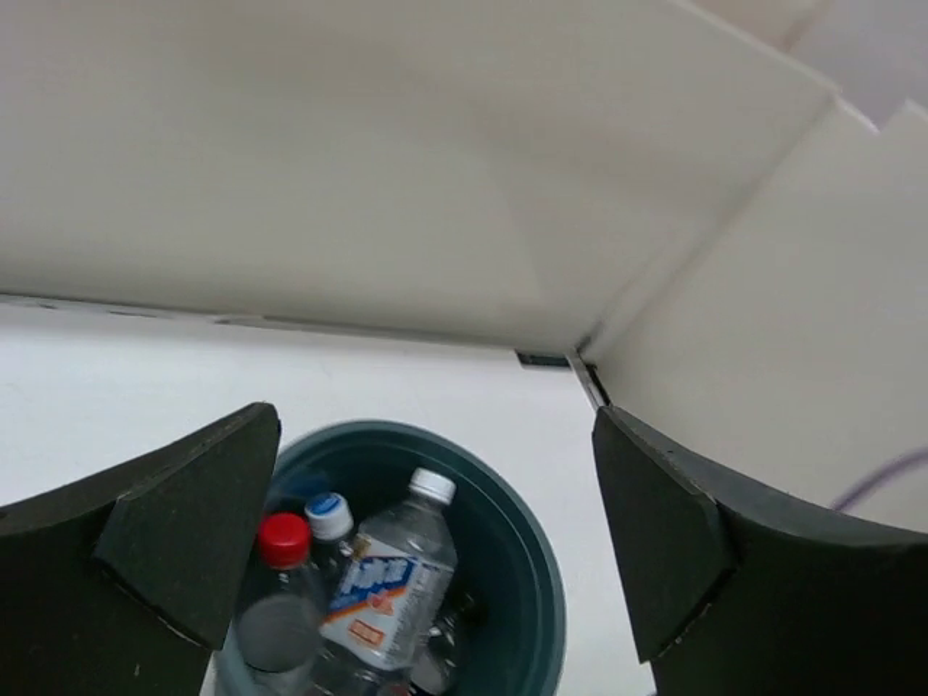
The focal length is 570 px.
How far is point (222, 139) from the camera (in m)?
0.580
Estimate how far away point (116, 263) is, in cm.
65.8
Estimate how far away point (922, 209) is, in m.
0.648
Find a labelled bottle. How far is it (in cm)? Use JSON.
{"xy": [380, 577], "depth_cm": 38.0}
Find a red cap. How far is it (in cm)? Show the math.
Location: (284, 538)
Edges: (284, 512), (284, 569)
Size in pixels = 569 − 512 = 57 px
True size ≈ 3.5 cm
Depth = focal length × true size ÷ size in pixels = 570 × 3.5 ÷ 57 = 35.0 cm
